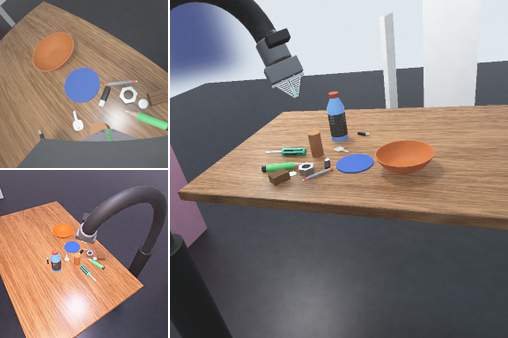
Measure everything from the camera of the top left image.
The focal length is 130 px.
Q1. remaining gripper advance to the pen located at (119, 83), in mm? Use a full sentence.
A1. Along where the gripper points, the separation between its tips and the pen located at (119, 83) is 200 mm.

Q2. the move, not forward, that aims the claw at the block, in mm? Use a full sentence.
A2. Lining up the fingers on the block means moving them 132 mm right and 8 mm up.

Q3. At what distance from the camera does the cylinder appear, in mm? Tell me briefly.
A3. From the lens, the cylinder is about 235 mm away.

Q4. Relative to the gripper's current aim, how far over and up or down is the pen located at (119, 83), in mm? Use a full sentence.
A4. The sideways and vertical offset from the gripper's axis to the pen located at (119, 83) is 45 mm right and 39 mm up.

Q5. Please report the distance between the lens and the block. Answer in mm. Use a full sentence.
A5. Seen from the camera, the block lies at a depth of 285 mm.

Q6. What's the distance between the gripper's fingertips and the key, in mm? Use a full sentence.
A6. The distance from the fingertips to the key is 203 mm.

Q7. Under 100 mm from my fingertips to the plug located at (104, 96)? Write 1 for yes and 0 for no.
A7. 0

